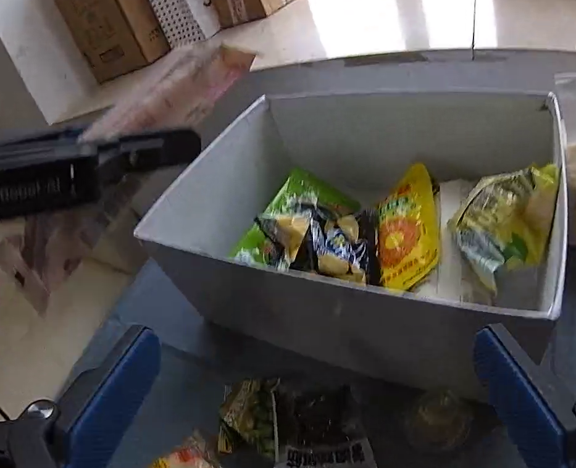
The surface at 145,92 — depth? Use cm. 17.7
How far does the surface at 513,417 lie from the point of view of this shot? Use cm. 7.6
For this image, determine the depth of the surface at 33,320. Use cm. 90.2
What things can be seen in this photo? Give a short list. Grey bin, colourful packets, gripper fingers, cardboard boxes
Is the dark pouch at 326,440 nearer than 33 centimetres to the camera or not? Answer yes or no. Yes
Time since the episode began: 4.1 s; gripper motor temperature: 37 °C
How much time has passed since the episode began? 4.1 s
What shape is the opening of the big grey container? Roughly rectangular
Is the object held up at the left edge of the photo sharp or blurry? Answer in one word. Blurry
